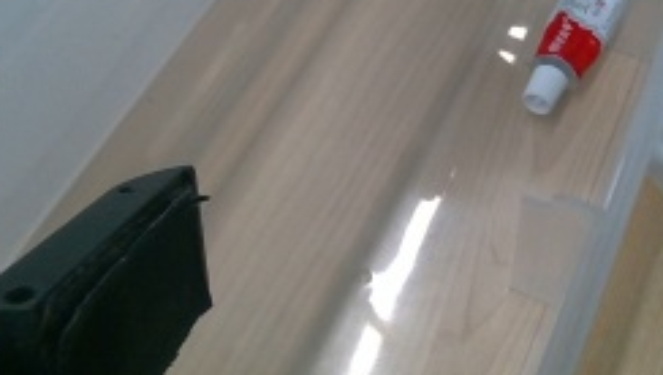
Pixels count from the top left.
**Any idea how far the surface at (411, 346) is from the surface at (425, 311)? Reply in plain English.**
Around 0.014 m.

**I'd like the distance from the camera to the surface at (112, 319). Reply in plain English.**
About 0.074 m from the camera.

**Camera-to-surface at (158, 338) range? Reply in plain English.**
Close to 0.084 m.

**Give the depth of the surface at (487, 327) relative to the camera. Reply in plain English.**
It's roughly 0.218 m from the lens.

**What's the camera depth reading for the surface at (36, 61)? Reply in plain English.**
Roughly 0.324 m from the viewpoint.

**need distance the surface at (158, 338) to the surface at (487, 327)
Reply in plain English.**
Roughly 0.159 m.

